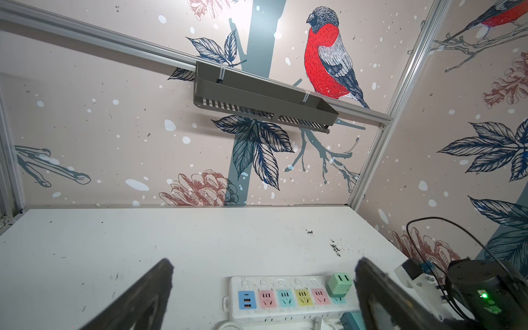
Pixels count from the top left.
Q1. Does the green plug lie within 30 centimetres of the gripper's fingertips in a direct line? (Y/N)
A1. N

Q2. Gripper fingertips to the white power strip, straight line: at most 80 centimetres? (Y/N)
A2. Y

